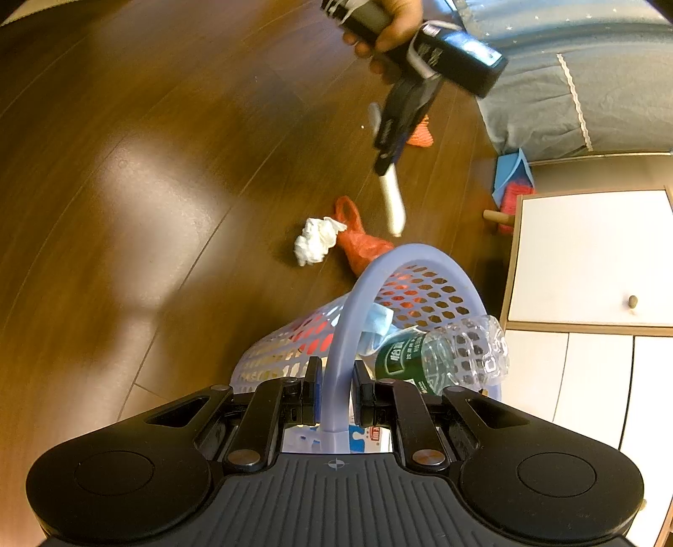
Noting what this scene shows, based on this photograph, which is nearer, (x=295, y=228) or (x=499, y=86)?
(x=295, y=228)

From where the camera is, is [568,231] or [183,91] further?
[568,231]

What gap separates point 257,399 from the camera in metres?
0.078

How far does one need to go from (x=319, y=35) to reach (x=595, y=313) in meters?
0.695

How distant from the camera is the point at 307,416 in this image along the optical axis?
0.093m

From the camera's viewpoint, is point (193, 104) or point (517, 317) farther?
point (517, 317)

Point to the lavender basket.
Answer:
[274, 349]

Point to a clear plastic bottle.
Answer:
(454, 353)

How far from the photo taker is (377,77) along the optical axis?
1.529ft

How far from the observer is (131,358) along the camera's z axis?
230 millimetres

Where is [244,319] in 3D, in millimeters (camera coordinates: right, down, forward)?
(-92, 30, 311)

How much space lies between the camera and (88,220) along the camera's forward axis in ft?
0.664

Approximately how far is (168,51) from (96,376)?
13.26 inches

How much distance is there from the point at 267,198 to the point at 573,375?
0.571 metres

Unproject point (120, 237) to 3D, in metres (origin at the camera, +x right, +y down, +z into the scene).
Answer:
(-0.187, -0.046, 0.224)

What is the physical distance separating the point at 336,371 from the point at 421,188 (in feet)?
1.695

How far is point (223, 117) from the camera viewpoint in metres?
0.285

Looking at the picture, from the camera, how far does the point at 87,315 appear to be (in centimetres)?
20.4

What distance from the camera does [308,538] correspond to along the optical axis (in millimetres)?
37
